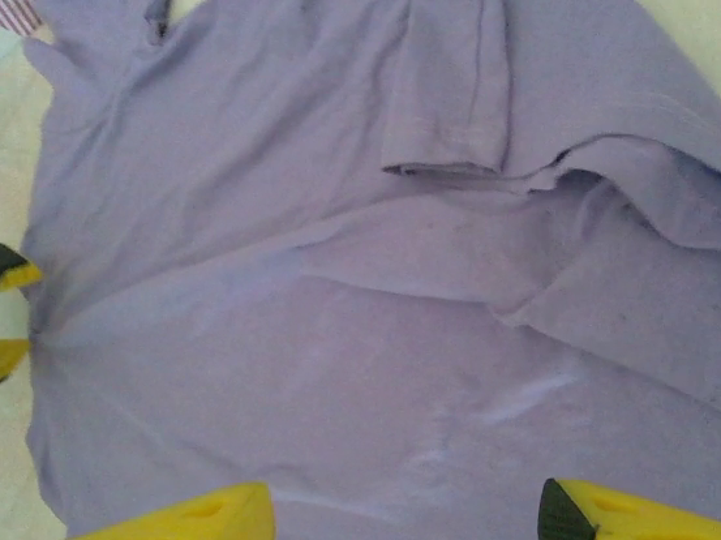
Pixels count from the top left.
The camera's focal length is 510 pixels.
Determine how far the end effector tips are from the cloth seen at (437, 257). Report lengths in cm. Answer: ~19 cm.
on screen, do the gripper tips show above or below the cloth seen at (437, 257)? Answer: Below.
